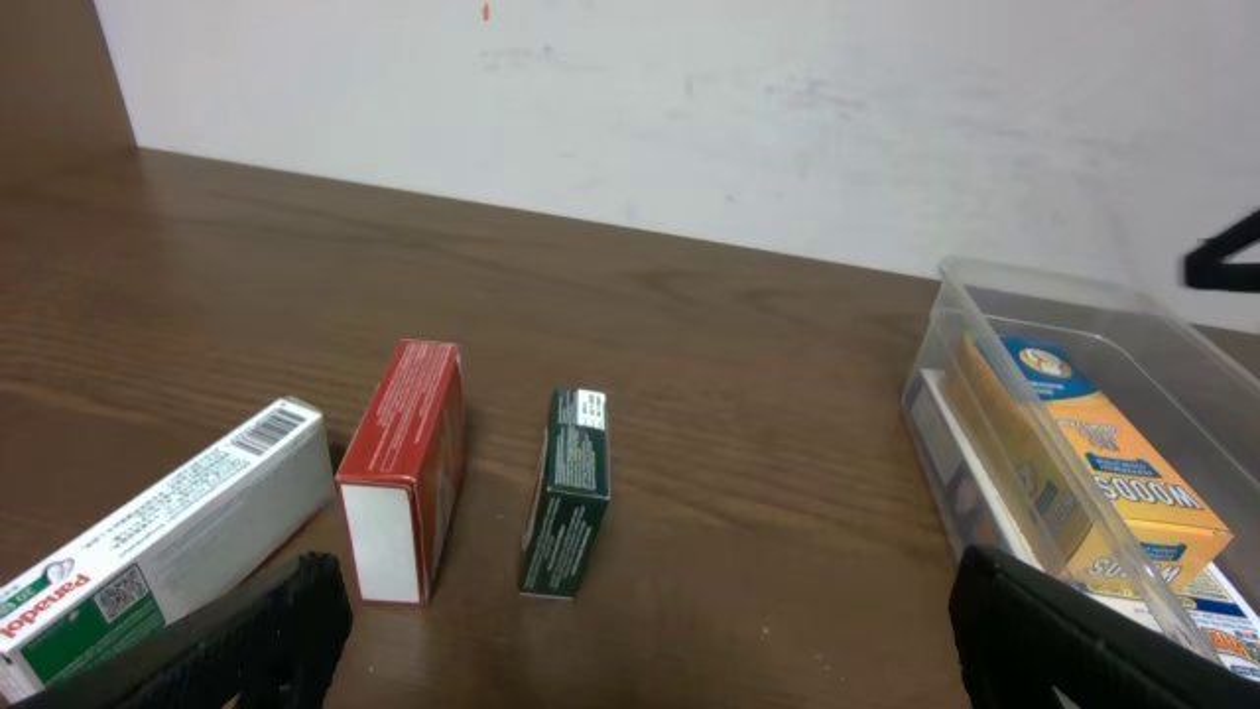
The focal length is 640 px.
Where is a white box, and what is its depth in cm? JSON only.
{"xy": [182, 542], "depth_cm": 22.1}
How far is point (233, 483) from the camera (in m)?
0.236
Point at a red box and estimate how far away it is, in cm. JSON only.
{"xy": [400, 475], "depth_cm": 22.2}
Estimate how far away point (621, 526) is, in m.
0.309
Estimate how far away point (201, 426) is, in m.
0.327
